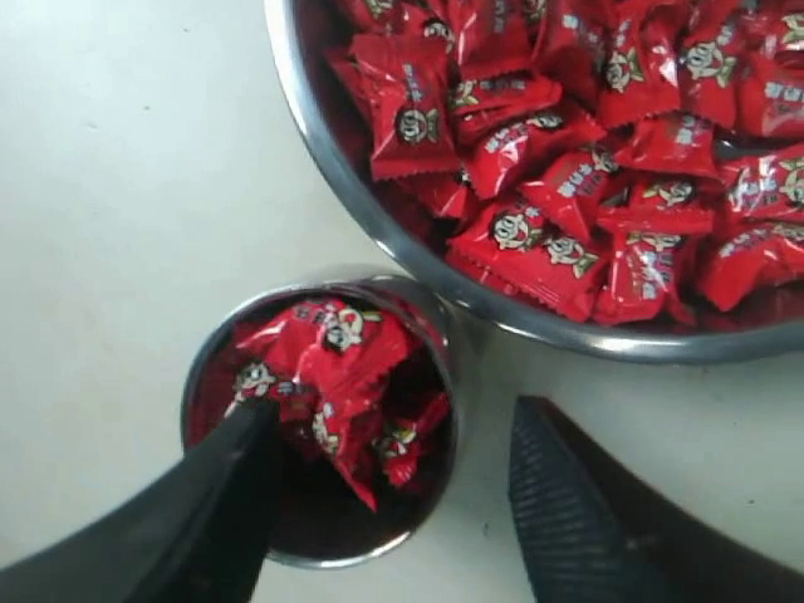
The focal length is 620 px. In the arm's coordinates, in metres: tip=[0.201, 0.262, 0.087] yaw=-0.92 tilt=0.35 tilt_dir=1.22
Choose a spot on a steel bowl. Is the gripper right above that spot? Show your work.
Steel bowl: at (329, 151)
Going straight down, the gripper lands at: (424, 390)
Error right in the picture: about -0.034 m
Error up in the picture: about 0.065 m
Picture right, in the arm's axes = (cos(yaw), sin(yaw)) = (cos(-0.92), sin(-0.92)) = (0.606, -0.796)
Picture up, in the arm's axes = (-sin(yaw), cos(yaw)) = (0.796, 0.606)
Move = error right * picture right + error up * picture up = -0.034 * (0.606, -0.796) + 0.065 * (0.796, 0.606) = (0.031, 0.066) m
Target = tip + move = (0.201, 0.262) + (0.031, 0.066) = (0.232, 0.328) m
Length of the move = sqrt(0.031^2 + 0.066^2) = 0.073 m
Lined up (within 0.02 m)? 0.073 >= 0.02, so no
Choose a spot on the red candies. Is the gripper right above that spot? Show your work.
Red candies: at (540, 240)
Going straight down, the gripper lands at: (424, 390)
Error right in the picture: about 0.029 m
Error up in the picture: about 0.040 m
Picture right, in the arm's axes = (cos(yaw), sin(yaw)) = (cos(-0.92), sin(-0.92)) = (0.606, -0.796)
Picture up, in the arm's axes = (-sin(yaw), cos(yaw)) = (0.796, 0.606)
Move = error right * picture right + error up * picture up = 0.029 * (0.606, -0.796) + 0.040 * (0.796, 0.606) = (0.049, 0.001) m
Target = tip + move = (0.201, 0.262) + (0.049, 0.001) = (0.250, 0.263) m
Length of the move = sqrt(0.049^2 + 0.001^2) = 0.049 m
Lined up (within 0.02 m)? 0.049 >= 0.02, so no
